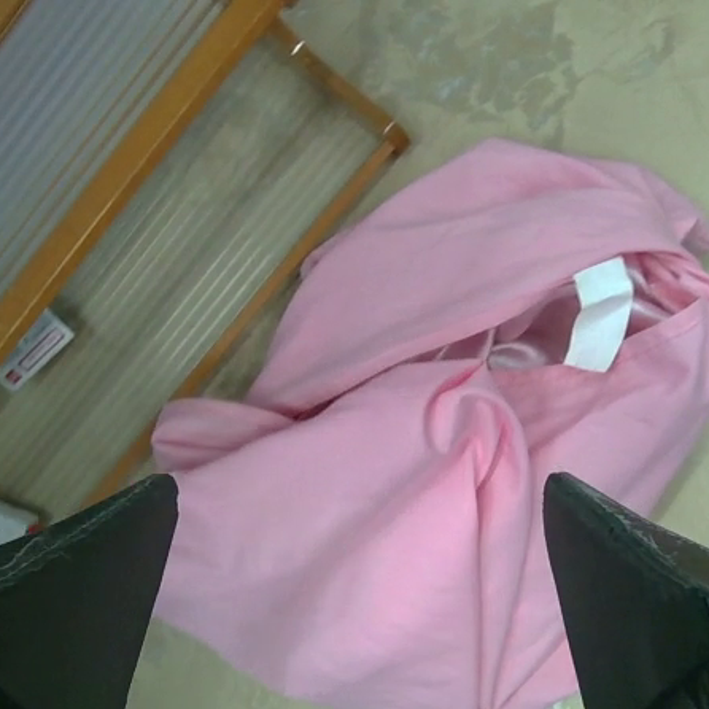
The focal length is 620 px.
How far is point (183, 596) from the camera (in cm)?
33.9
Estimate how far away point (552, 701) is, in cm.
40.0
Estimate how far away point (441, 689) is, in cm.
37.4
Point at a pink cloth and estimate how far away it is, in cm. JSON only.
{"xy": [358, 560], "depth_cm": 34.9}
